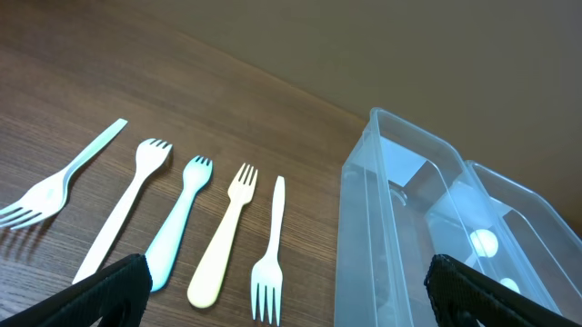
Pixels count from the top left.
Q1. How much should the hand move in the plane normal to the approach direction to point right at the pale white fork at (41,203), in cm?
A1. 18.3 to the left, 4.8 down

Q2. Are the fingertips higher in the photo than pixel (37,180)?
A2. no

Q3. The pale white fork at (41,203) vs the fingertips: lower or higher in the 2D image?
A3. higher

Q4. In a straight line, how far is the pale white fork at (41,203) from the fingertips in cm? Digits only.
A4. 21.8

